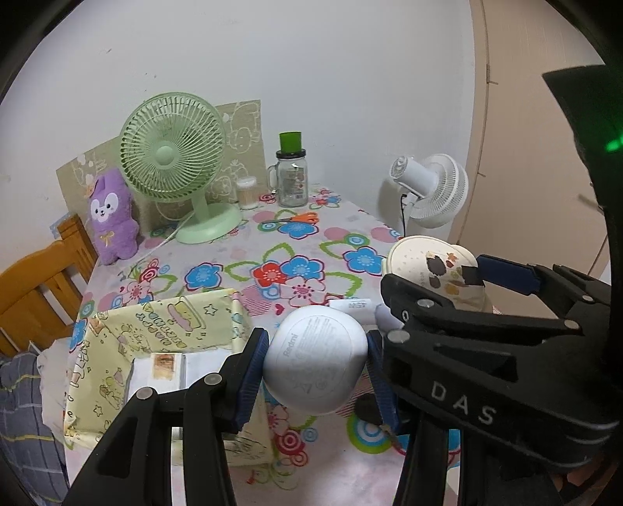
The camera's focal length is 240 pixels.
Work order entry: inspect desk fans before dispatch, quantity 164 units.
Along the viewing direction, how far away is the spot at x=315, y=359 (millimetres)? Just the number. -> 99
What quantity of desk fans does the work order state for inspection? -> 164 units
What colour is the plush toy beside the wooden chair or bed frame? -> Purple.
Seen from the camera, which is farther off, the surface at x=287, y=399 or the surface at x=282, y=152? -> surface at x=282, y=152
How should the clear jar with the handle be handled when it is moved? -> Grip it firmly by its handle or body and keep it upright.
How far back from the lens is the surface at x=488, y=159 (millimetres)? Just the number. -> 847
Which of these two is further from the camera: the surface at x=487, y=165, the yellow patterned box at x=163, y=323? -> surface at x=487, y=165
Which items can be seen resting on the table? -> Two fans, a plush toy, a jar, a patterned box, a rounded white case
